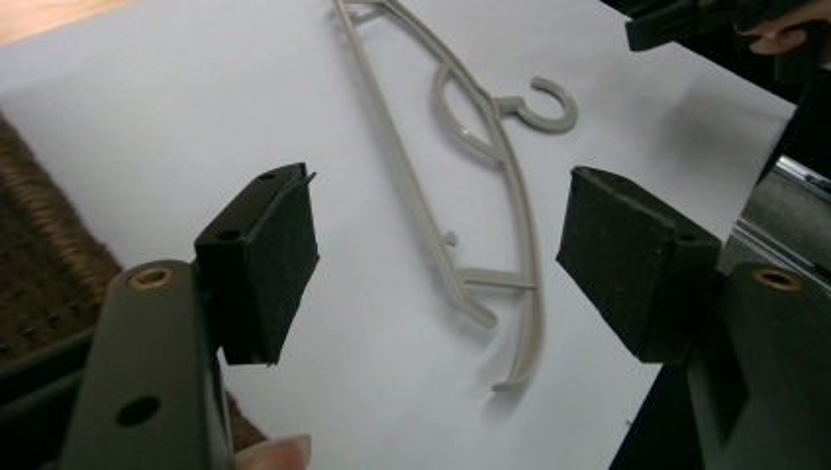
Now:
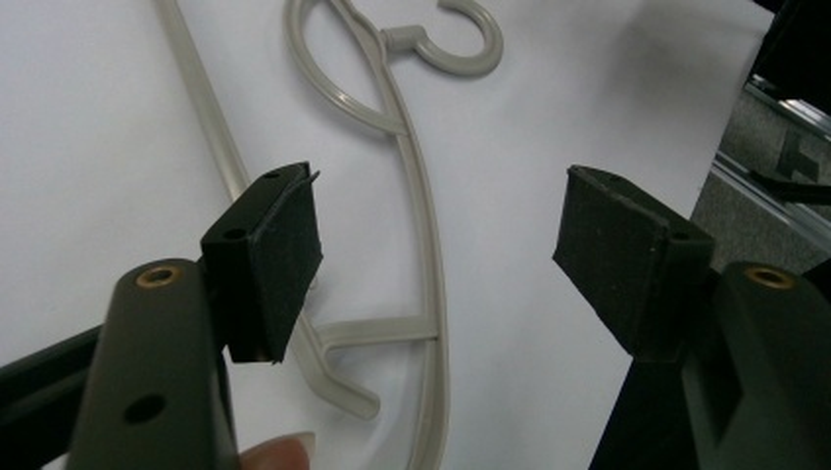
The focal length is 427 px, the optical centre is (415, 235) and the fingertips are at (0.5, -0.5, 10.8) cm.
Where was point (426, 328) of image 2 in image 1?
[527, 280]
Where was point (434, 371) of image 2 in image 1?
[533, 307]
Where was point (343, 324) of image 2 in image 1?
[473, 268]
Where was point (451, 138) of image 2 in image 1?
[541, 170]
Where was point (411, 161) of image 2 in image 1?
[515, 180]
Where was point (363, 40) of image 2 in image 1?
[481, 102]
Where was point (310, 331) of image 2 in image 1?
[454, 269]
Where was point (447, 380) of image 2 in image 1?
[542, 316]
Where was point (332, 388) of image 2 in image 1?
[467, 305]
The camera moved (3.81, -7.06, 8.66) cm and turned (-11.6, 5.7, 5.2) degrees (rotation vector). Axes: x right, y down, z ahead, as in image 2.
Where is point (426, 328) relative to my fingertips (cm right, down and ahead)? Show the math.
In image 1: (527, 280)
Lens distortion: small
With the camera's turn undone = (527, 280) rotated by (11.6, -5.7, -5.2) degrees = (482, 185)
Disparity in y = 185 − 328 = -143 px
Pixels from centre = 185 − 235 = -50 px
Depth = (focal length × move down − pixels from centre × move ahead) / disparity = (427 × (-7.06) − (-50) × 8.66) / (-143) = (-3014.62 − (-433)) / (-143) = -2581.62 / (-143) = 18.1 cm
Right of the camera = (x − centre x) × depth / focal length = (426 − 415) × 18.1 / 427 = 0.5 cm
Down from the camera = (y − centre y) × depth / focal length = (328 − 235) × 18.1 / 427 = 3.9 cm
From the fingertips = (right, down, depth) − fingertips = (0.5, 3.9, 18.1) − (0.5, -0.5, 10.8) = (0.0, 4.4, 7.3) cm
Between the fingers? no
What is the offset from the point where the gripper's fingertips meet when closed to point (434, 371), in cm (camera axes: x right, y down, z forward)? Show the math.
In image 1: (533, 307)
Lens distortion: small
With the camera's turn undone = (533, 307) rotated by (11.6, -5.7, -5.2) degrees = (489, 211)
Disparity in y = 211 − 371 = -160 px
Pixels from centre = 211 − 235 = -24 px
Depth = (focal length × move down − pixels from centre × move ahead) / disparity = (427 × (-7.06) − (-24) × 8.66) / (-160) = (-3014.62 − (-207.84)) / (-160) = -2806.78 / (-160) = 17.5 cm
Right of the camera = (x − centre x) × depth / focal length = (434 − 415) × 17.5 / 427 = 0.8 cm
Down from the camera = (y − centre y) × depth / focal length = (371 − 235) × 17.5 / 427 = 5.6 cm
From the fingertips = (right, down, depth) − fingertips = (0.8, 5.6, 17.5) − (0.5, -0.5, 10.8) = (0.3, 6.1, 6.7) cm
Between the fingers? no
